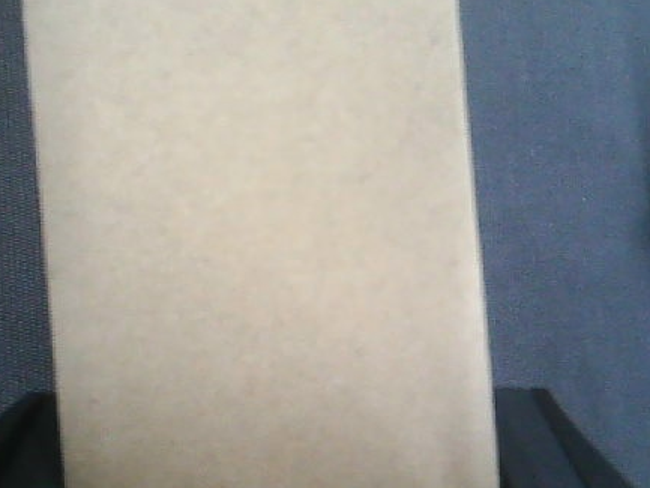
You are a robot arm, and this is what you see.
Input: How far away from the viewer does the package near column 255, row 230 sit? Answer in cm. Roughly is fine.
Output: 8
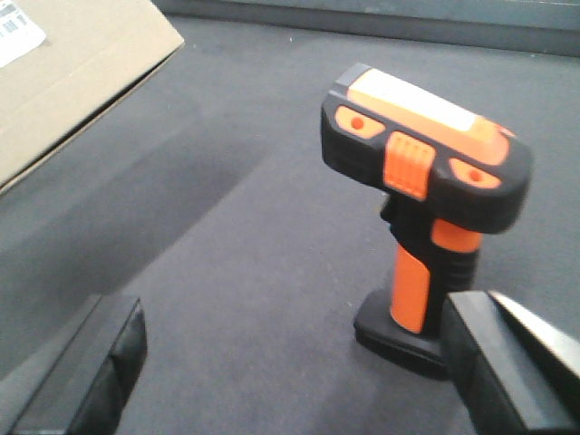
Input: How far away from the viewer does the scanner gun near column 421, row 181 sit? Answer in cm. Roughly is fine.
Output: 21
